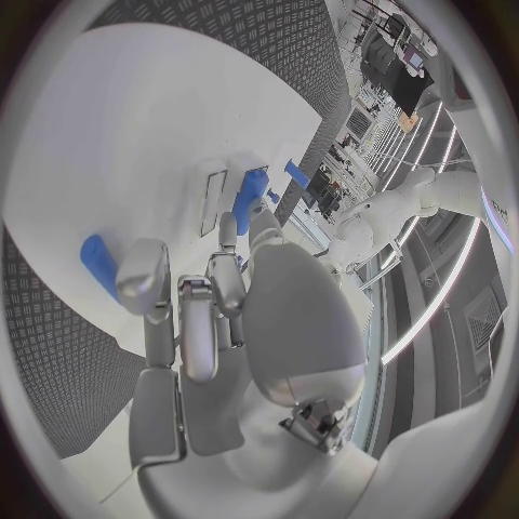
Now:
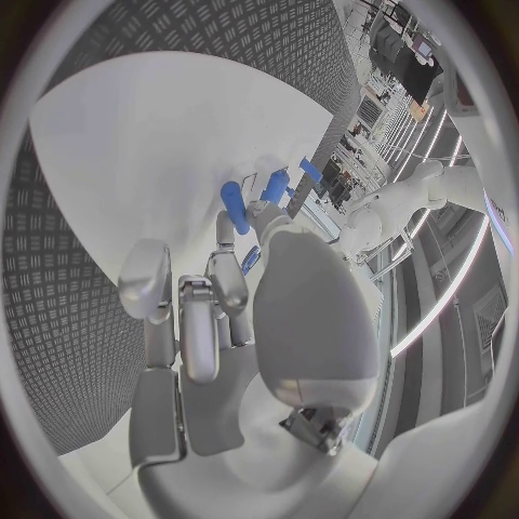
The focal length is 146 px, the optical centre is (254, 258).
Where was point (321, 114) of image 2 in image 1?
[311, 115]
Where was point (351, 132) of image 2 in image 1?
[341, 143]
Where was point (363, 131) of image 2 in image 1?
[353, 143]
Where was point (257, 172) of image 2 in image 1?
[228, 169]
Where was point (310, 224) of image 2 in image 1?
[299, 234]
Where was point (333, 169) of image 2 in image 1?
[322, 179]
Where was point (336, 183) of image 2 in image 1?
[326, 193]
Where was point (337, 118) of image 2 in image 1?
[327, 123]
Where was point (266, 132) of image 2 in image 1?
[240, 123]
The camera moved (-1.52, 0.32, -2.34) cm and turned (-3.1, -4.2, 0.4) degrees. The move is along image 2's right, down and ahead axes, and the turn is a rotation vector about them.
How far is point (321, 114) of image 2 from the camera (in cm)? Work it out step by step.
Same point in image 1: (311, 115)
Lens distortion: too large to triangulate
Estimated depth ~ 17.4 cm
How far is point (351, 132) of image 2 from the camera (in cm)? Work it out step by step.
Same point in image 1: (341, 143)
Lens distortion: too large to triangulate
Estimated depth ~ 205.6 cm
